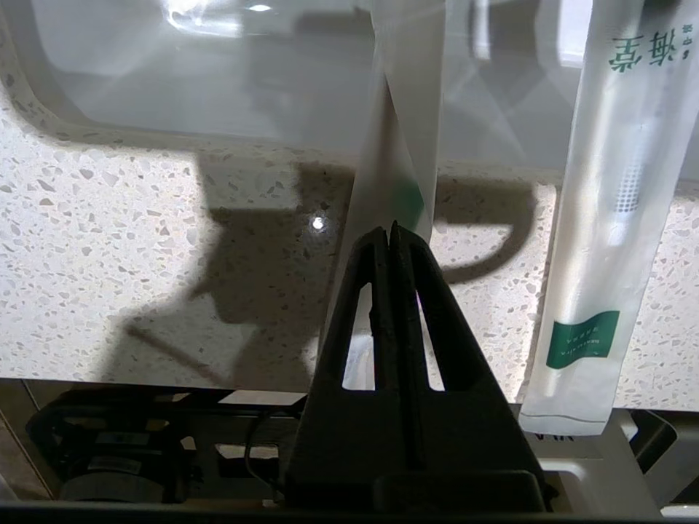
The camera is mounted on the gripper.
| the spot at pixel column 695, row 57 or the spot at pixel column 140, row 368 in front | The spot at pixel column 695, row 57 |
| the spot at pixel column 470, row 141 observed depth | 7.0 inches |
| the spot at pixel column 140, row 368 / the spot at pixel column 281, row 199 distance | 4.6 inches |
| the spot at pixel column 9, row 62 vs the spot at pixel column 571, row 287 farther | The spot at pixel column 571, row 287 |
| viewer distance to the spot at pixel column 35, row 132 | 5.8 inches |
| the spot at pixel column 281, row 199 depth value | 6.4 inches |
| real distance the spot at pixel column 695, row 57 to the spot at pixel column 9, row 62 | 7.7 inches |
